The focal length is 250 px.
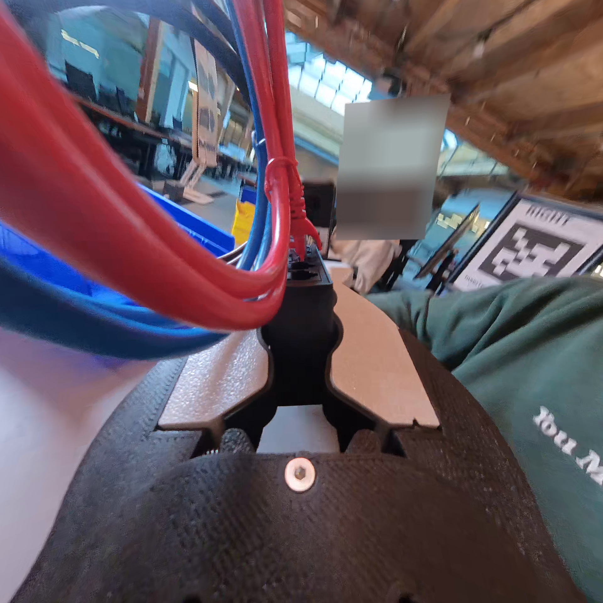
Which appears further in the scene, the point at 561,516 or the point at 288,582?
the point at 561,516

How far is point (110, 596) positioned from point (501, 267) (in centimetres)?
86.0

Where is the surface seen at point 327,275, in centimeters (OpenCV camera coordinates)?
(0.9, -0.9, 9.0)

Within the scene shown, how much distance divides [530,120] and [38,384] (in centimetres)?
631.2

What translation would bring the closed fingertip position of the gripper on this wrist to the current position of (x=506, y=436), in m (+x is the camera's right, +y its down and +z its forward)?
(0.202, 0.142, 0.105)

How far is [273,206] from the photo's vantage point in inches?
3.13

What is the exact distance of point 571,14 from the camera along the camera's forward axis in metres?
2.535

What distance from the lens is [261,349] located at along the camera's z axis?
3.32 inches

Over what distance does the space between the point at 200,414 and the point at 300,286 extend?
4.7 cm

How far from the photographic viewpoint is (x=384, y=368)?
7.8 cm

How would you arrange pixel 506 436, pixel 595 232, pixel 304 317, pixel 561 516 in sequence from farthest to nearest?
pixel 595 232 → pixel 506 436 → pixel 561 516 → pixel 304 317

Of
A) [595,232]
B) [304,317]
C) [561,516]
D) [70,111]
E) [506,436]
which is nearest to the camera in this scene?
[70,111]

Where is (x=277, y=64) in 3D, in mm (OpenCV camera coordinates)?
(-7, -70, 74)

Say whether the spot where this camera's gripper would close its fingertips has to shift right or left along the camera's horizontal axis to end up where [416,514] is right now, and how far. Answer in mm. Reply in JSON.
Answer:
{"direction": "right", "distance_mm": 21}

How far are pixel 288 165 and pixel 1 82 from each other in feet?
0.217

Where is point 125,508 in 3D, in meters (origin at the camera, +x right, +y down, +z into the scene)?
(-0.031, 0.037, 0.045)

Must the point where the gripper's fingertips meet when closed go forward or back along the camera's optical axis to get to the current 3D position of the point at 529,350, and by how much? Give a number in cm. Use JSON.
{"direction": "forward", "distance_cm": 15.1}

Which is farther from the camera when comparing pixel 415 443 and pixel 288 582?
pixel 415 443

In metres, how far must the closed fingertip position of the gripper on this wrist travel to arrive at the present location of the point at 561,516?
0.267

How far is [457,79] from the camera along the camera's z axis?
4.021m

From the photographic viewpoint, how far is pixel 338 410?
7.2cm

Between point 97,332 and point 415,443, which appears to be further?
point 415,443

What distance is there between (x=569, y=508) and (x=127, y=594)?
0.982ft

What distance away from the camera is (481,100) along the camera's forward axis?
4123 millimetres

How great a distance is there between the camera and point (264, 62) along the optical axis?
71mm

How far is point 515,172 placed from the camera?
484.5 cm

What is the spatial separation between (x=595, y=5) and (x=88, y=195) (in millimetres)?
4587
